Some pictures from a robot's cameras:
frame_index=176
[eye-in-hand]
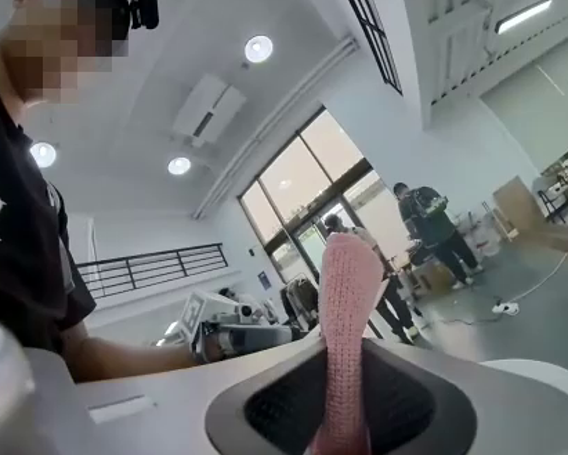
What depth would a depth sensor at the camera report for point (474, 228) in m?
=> About 2.30 m.
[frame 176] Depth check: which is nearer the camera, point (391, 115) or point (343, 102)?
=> Point (391, 115).
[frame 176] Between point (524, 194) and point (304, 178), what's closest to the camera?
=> Point (524, 194).
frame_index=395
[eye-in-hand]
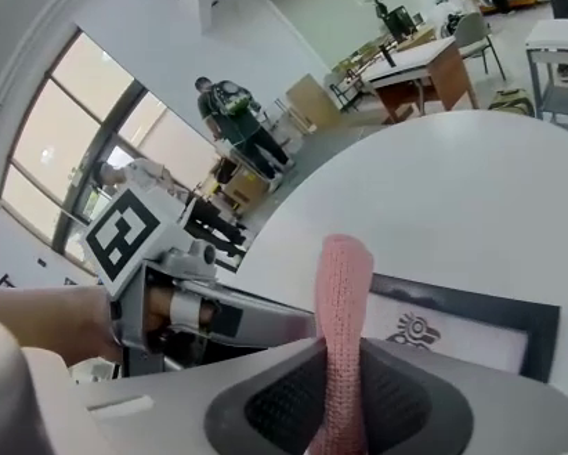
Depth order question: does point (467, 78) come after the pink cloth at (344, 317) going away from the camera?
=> Yes.
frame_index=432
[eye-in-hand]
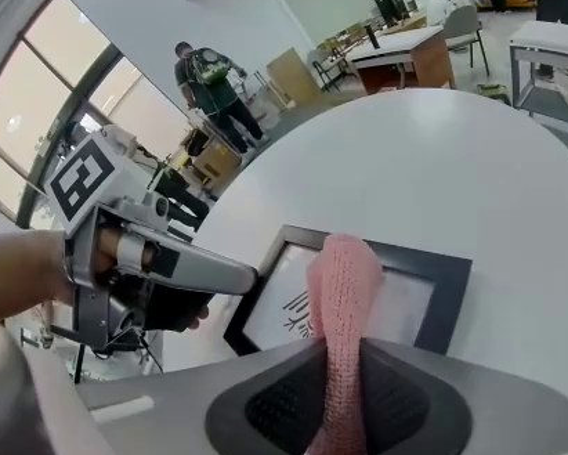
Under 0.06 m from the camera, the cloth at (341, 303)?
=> No.
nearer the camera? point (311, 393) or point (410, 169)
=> Point (311, 393).
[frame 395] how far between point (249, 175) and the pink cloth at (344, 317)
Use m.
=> About 3.13 m.
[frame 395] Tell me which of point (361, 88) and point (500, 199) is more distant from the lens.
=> Point (361, 88).
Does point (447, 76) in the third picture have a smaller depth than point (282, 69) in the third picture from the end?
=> Yes.
